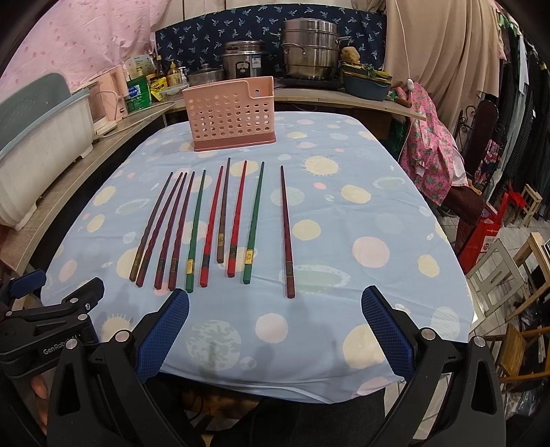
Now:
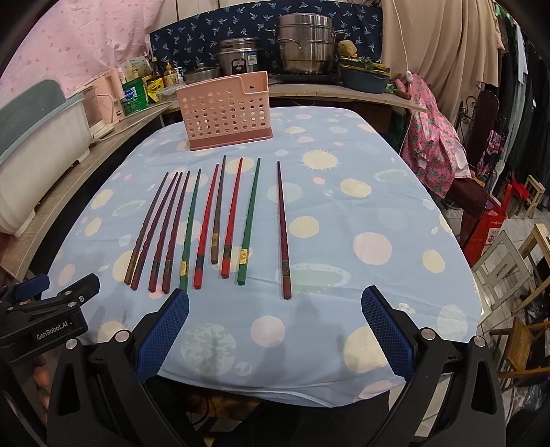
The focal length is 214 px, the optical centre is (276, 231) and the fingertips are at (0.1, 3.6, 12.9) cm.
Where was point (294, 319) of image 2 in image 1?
[296, 317]
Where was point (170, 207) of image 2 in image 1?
[175, 206]
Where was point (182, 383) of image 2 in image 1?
[186, 378]
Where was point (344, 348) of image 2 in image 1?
[343, 345]
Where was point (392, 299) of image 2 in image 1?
[390, 299]
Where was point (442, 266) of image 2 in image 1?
[436, 270]
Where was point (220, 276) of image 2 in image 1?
[226, 275]
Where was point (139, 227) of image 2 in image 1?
[144, 225]
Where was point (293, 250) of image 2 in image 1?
[296, 252]
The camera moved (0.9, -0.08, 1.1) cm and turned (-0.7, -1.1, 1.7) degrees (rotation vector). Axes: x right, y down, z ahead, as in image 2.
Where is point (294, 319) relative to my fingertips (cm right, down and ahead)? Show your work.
Same point in image 1: (296, 317)
Lens distortion: small
Without the rotation = (296, 317) rotated by (0.7, 1.1, -1.7) degrees = (303, 313)
Disparity in x = 303 - 294 = 9 px, too small to triangulate
Depth by eye ≈ 17.8 cm
Right of the camera ≈ 1.6 cm
Down from the camera ≈ 7.8 cm
Offset = (right, down, depth) - fingertips = (1.6, 7.8, 17.8) - (0.1, 3.6, 12.9) = (1.5, 4.2, 4.9) cm
Between the fingers? no
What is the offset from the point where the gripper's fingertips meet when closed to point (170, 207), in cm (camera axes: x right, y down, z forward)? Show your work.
Same point in image 1: (175, 206)
Lens distortion: small
Without the rotation = (175, 206) rotated by (0.7, 1.1, -1.7) degrees = (179, 207)
Disparity in x = 179 - 170 = 9 px, too small to triangulate
Depth by eye ≈ 29.2 cm
Right of the camera ≈ -16.0 cm
Down from the camera ≈ -3.6 cm
Offset = (right, down, depth) - fingertips = (-16.0, -3.6, 29.2) - (0.1, 3.6, 12.9) = (-16.1, -7.2, 16.3) cm
Between the fingers? no
